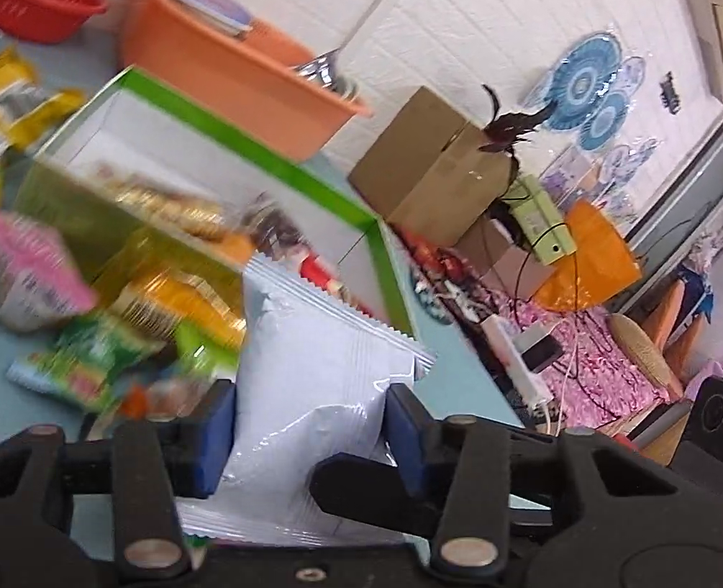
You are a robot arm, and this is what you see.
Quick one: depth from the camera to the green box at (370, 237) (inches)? 20.0 inches
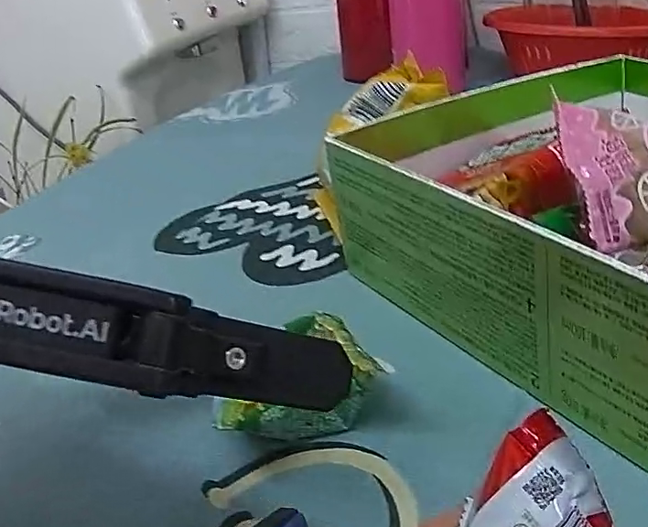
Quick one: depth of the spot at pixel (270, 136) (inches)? 21.9 inches
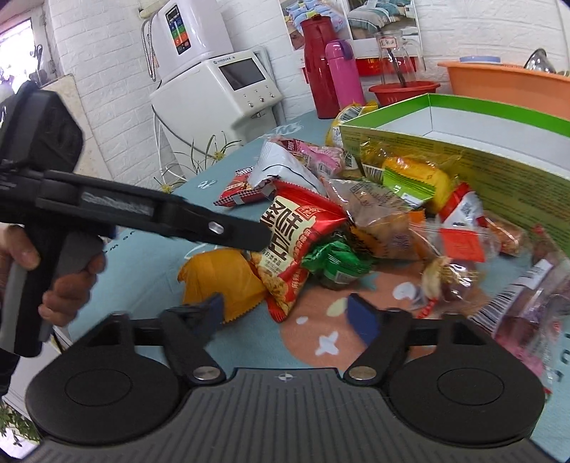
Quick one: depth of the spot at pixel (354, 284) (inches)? 7.3 inches
